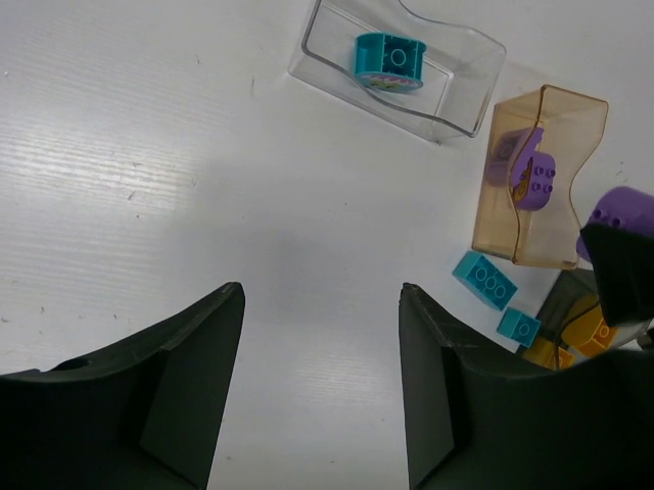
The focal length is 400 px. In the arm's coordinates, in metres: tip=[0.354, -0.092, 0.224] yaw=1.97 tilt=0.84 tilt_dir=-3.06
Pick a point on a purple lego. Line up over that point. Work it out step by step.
Purple lego: pixel (625, 208)
Spot straight below the gripper: (242, 244)
Error right in the picture ≈ 0.255 m
Error up in the picture ≈ 0.033 m
Picture right, in the arm's axes = (cos(yaw), sin(yaw)) = (cos(1.97), sin(1.97)) = (-0.389, 0.921)
Picture up, in the arm's axes = (-sin(yaw), cos(yaw)) = (-0.921, -0.389)
Move = error right · picture right + error up · picture up = 0.255 · (-0.389, 0.921) + 0.033 · (-0.921, -0.389) = (-0.130, 0.222) m
New position = tip + move = (0.354, -0.092) + (-0.130, 0.222) = (0.224, 0.130) m
Length of the move = √((-0.130)² + 0.222²) = 0.257 m
Lined up before moving (within 0.02 m)? 0.257 ≥ 0.02, so no
